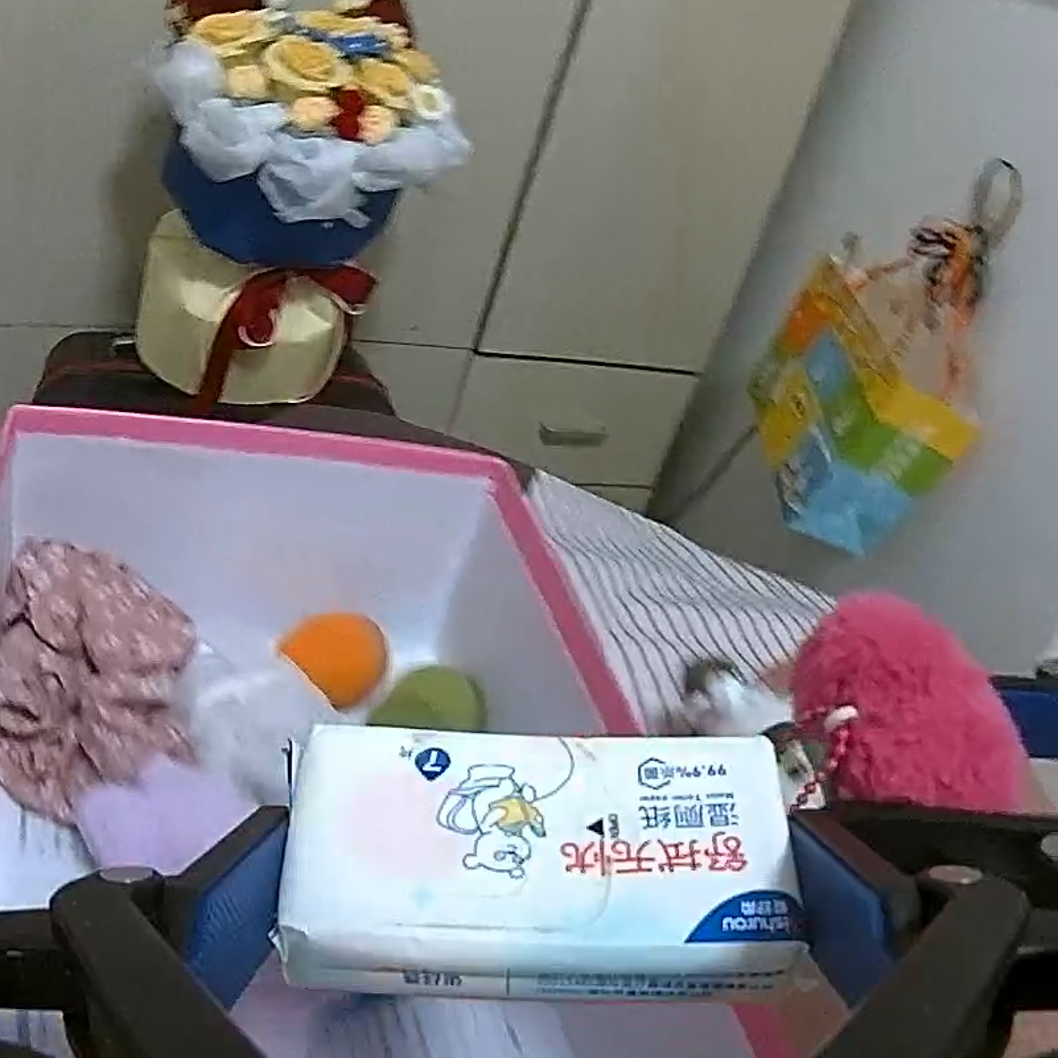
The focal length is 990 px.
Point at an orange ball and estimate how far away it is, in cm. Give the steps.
Position in the image: (340, 653)
Edges: (307, 619), (377, 687)
Span in the image = √((377 - 307)² + (687 - 619)²) = 98 px
Real span ≈ 4.0 cm
Depth = focal length · real span / span in the image = 990 · 4.0 / 98 = 40.4 cm
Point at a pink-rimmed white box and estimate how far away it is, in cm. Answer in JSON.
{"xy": [259, 527], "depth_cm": 38.9}
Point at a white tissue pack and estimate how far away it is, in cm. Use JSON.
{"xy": [443, 861], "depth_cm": 13.7}
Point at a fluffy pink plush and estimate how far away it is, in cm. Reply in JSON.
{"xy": [934, 736], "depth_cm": 17.9}
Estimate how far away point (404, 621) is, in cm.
44.3
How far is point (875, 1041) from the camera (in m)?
0.066
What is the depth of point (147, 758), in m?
0.310
